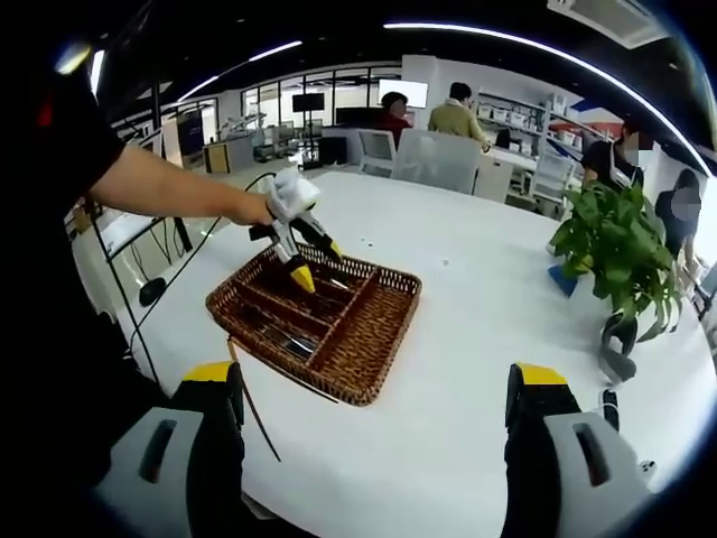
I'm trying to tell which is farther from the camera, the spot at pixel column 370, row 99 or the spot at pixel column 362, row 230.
spot at pixel column 370, row 99

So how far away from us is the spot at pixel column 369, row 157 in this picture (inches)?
84.0

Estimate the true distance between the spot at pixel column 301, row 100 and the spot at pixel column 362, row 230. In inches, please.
155.5

